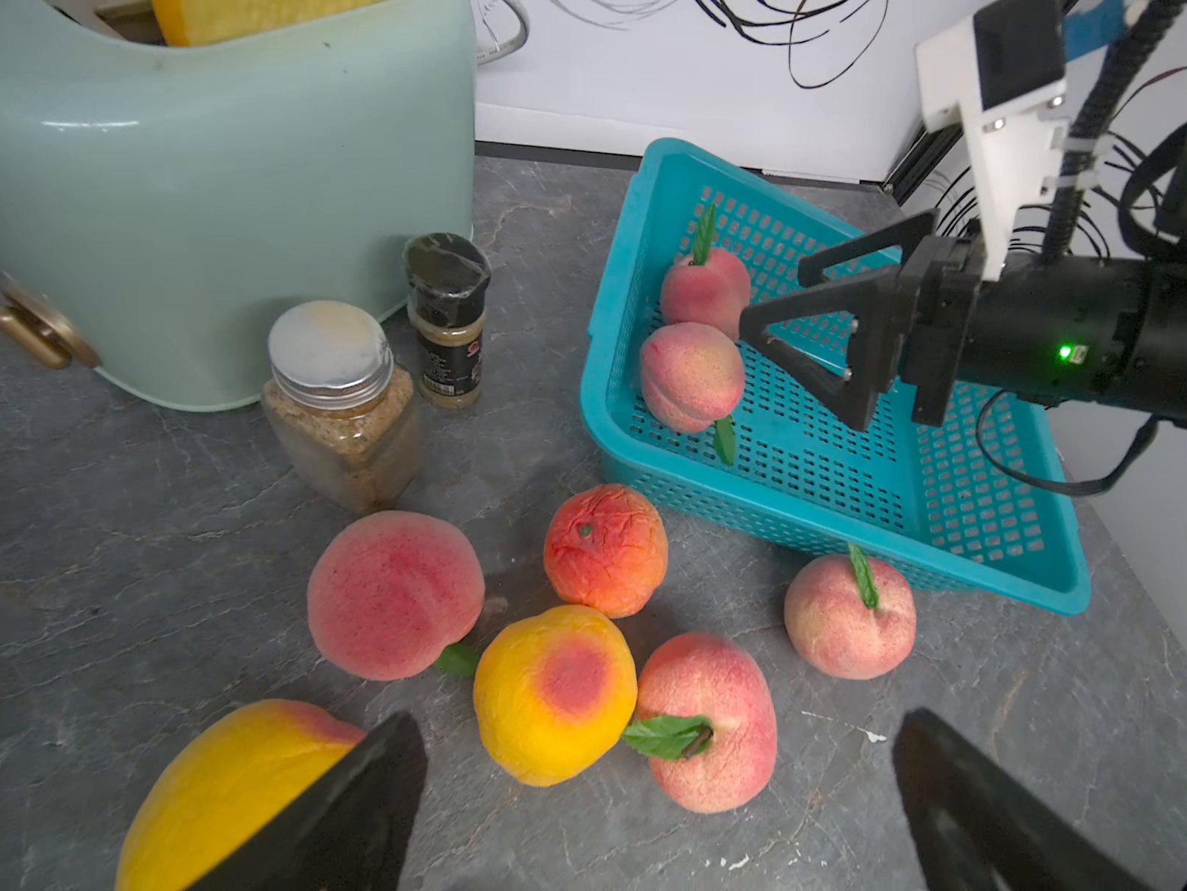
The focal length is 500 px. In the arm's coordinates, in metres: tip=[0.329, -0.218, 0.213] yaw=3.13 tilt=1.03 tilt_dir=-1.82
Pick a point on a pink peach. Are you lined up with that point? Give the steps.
Pink peach: pixel (711, 725)
Spot straight below the gripper: (534, 744)
Error right in the picture ≈ 0.086 m
Error up in the picture ≈ 0.008 m
Picture right, in the arm's axes = (cos(yaw), sin(yaw)) = (cos(3.13), sin(3.13)) = (-1.000, 0.012)
Picture up, in the arm's axes = (-sin(yaw), cos(yaw)) = (-0.012, -1.000)
Move = error right * picture right + error up * picture up = 0.086 * (-1.000, 0.012) + 0.008 * (-0.012, -1.000) = (-0.086, -0.007) m
Target = tip + move = (0.329, -0.218) + (-0.086, -0.007) = (0.243, -0.225) m
Distance to move = sqrt((-0.086)^2 + (-0.007)^2) = 0.086 m
Lined up (within 0.02 m)? 0.086 >= 0.02, so no
